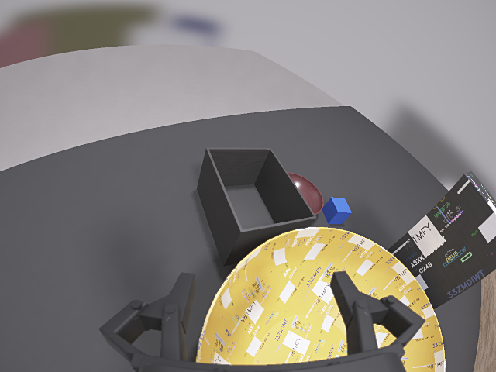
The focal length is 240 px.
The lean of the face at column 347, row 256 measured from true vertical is 23 degrees.
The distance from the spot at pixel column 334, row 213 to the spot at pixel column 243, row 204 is 0.130 metres.
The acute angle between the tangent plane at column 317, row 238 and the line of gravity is 10 degrees.
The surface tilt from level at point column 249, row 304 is 44 degrees.
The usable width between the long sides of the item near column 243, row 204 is 0.081 metres.
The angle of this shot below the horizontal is 41 degrees.
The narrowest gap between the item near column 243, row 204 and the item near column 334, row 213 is 0.086 metres.
